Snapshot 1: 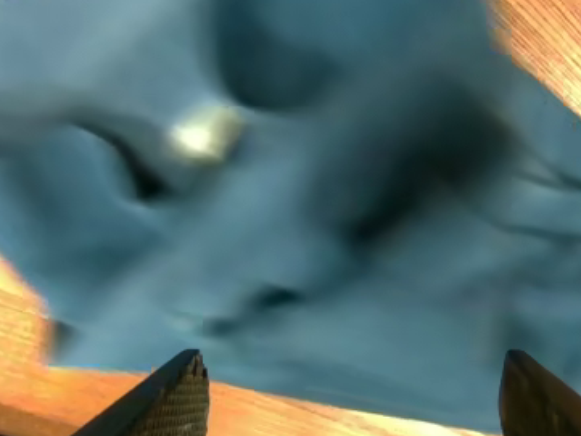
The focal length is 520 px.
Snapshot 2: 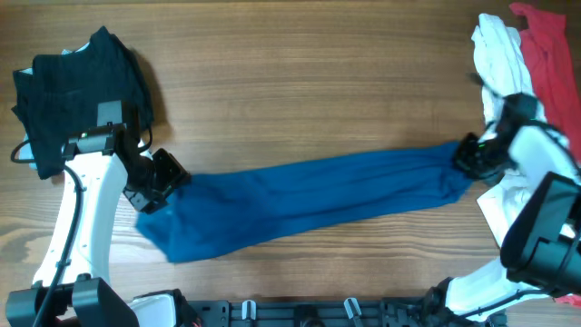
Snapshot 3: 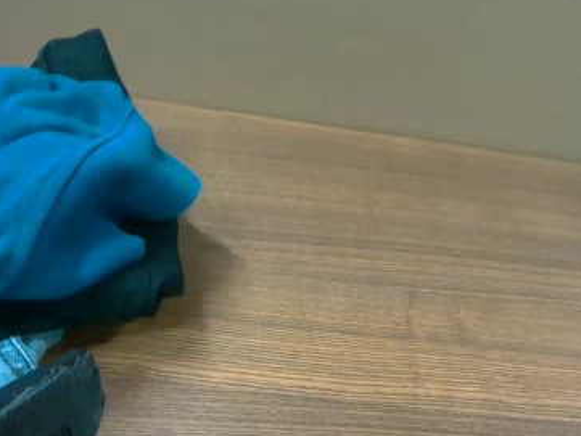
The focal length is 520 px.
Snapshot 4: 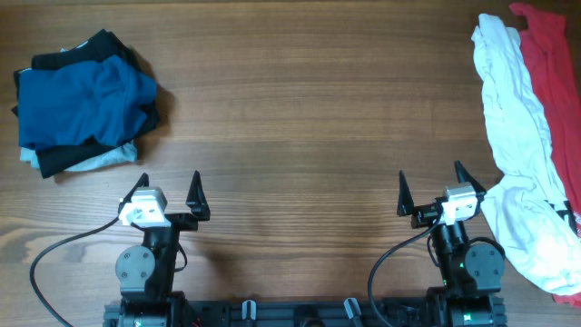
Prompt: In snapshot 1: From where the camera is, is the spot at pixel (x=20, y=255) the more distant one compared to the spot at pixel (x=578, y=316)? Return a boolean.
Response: false

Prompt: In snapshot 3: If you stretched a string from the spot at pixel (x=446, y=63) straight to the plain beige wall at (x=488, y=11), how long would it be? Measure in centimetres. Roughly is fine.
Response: ~7 centimeters

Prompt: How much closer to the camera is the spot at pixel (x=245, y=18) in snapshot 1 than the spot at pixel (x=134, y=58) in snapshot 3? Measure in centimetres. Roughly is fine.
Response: 43 centimeters

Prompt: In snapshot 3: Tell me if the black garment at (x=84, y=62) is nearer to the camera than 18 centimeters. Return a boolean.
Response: false

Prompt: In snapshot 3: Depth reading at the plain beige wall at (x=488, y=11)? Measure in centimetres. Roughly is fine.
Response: ~51 centimeters

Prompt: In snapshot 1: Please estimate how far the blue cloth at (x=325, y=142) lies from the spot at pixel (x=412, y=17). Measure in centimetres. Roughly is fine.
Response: ~5 centimeters

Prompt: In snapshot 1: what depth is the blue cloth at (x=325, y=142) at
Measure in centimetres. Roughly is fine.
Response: ~19 centimeters

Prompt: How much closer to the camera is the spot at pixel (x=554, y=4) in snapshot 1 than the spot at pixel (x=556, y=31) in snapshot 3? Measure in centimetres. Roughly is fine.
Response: 36 centimeters

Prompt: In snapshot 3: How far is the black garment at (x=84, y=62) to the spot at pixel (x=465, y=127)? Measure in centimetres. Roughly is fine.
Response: ~41 centimeters

